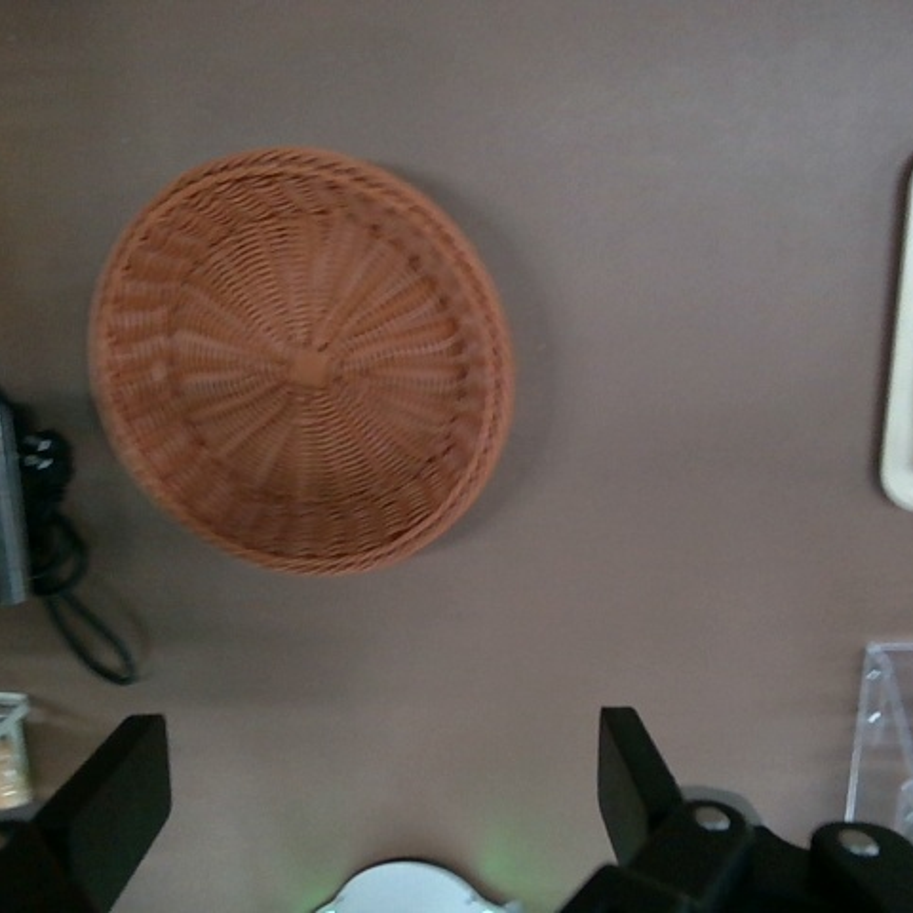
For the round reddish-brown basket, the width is 29 cm.
